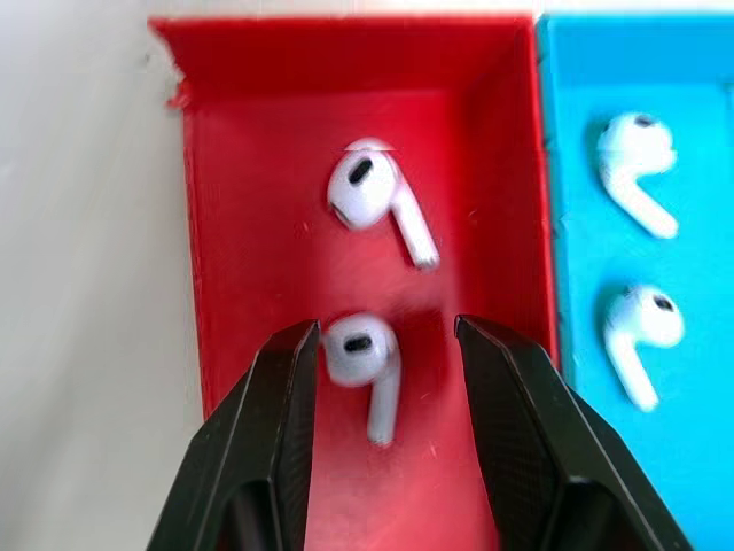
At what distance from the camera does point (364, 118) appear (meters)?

0.120 meters.

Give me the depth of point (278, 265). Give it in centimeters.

11.5 centimeters.

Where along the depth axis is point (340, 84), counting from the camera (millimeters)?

115 millimeters.

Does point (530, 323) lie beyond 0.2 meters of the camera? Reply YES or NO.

NO.

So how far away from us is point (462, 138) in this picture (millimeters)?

122 millimeters.

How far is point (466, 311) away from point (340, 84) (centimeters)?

6.8 centimeters.

